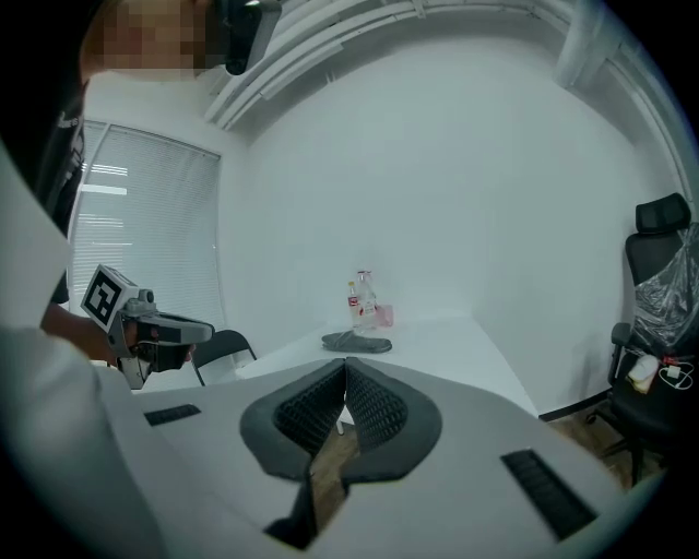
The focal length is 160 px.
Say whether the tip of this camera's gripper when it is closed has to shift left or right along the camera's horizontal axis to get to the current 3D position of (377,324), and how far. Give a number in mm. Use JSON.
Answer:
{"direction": "right", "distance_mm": 152}

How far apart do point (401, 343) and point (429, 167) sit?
826mm

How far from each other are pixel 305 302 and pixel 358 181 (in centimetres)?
81.7

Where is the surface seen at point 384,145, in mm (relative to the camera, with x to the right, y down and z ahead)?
(206, -741, 774)

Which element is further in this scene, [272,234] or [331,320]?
[272,234]

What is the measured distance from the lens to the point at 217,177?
3.956 feet

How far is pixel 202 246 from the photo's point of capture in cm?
109.3

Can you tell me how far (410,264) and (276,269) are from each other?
92.5 centimetres

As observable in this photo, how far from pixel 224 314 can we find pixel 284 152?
1.467 m

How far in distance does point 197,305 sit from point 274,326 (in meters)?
0.650

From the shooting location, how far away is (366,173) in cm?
83.6

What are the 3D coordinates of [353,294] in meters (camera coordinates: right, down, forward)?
(0.026, 0.092, 0.877)

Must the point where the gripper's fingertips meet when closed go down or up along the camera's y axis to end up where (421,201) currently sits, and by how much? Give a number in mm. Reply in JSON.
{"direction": "up", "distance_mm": 421}

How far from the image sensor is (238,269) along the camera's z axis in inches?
54.51

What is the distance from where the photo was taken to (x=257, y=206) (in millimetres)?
1290

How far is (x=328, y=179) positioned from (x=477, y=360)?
3.719ft

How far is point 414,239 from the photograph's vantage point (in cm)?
75.1

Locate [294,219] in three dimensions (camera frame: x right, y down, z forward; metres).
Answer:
(-0.376, -0.397, 1.080)

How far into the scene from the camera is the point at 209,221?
3.761 feet

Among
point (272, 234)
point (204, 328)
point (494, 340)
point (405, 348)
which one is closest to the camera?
point (204, 328)

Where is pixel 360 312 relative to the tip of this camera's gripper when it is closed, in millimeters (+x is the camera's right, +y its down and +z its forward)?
(69, 125, 701)

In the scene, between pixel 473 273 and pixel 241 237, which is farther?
pixel 241 237

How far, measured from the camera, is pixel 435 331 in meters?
0.592

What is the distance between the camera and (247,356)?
1.221 meters

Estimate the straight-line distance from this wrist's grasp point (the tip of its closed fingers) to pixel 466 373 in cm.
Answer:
37.8

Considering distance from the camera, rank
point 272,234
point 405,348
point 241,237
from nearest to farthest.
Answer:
point 405,348
point 272,234
point 241,237
